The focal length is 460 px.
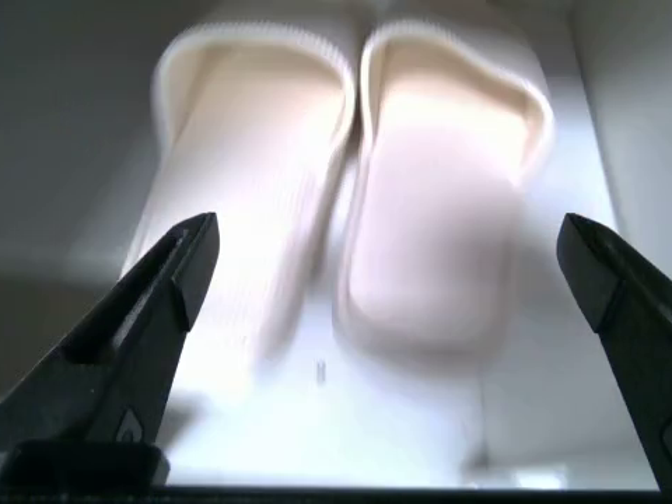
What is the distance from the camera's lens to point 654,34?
21.7cm

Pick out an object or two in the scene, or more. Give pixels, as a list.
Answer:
- cream slippers (363, 238)

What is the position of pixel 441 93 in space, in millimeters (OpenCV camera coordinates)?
(52, -78, 222)

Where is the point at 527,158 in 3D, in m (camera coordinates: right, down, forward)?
(0.094, -0.046, 0.219)

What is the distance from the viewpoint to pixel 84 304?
0.196 m

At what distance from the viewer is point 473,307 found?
18.7 cm

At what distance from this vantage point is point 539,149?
215mm

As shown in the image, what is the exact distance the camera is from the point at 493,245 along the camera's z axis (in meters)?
0.200

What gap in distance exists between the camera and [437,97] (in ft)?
0.729

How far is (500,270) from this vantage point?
196mm

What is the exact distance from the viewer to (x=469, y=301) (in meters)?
0.187
